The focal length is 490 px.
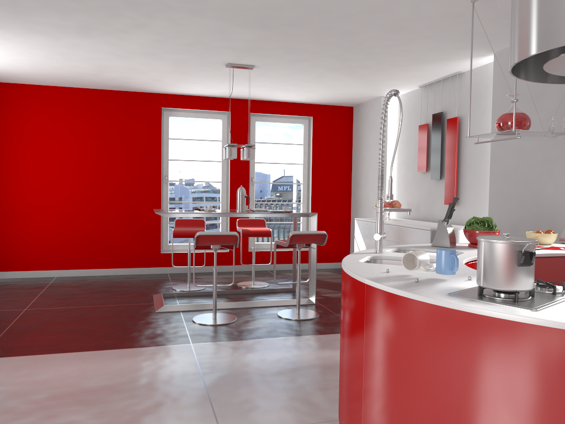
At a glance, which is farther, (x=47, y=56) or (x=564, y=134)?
(x=47, y=56)

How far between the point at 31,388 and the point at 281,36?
333 centimetres

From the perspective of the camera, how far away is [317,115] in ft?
25.2

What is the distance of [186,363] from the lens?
3466mm

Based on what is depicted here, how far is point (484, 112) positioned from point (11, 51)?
491cm

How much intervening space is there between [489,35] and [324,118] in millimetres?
3676

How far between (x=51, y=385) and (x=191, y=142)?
187 inches

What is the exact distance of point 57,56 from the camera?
513 cm

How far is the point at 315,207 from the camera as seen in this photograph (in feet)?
25.4

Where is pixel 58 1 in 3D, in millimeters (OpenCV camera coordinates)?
(-1654, -1552, 3618)

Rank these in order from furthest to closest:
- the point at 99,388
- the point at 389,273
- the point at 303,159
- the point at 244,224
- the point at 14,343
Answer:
1. the point at 303,159
2. the point at 244,224
3. the point at 14,343
4. the point at 99,388
5. the point at 389,273

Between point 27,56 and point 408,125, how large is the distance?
15.3ft

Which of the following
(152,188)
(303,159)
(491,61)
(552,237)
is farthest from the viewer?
(303,159)

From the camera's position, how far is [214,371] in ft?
10.9

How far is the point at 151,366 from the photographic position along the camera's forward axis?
339 cm

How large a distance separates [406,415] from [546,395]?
52 cm

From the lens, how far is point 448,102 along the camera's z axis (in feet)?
18.9

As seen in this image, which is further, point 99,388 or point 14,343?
point 14,343

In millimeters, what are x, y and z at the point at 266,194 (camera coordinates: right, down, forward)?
(-254, -280, 7647)

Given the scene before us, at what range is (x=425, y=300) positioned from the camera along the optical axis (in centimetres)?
167

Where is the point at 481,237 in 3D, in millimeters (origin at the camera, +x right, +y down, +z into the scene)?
(678, 87, 1667)

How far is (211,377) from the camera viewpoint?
3209 mm

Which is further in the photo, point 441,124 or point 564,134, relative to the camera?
point 441,124
